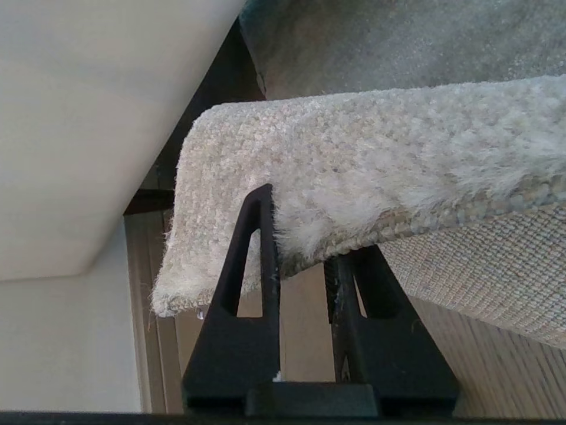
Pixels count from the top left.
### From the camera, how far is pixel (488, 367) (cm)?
30.0cm.

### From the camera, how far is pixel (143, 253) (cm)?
74.2cm.

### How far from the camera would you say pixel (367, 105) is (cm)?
13.7cm.

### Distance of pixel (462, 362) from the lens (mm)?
319mm.

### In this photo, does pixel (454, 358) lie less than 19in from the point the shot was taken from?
Yes.

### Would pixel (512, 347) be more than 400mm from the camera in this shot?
No.

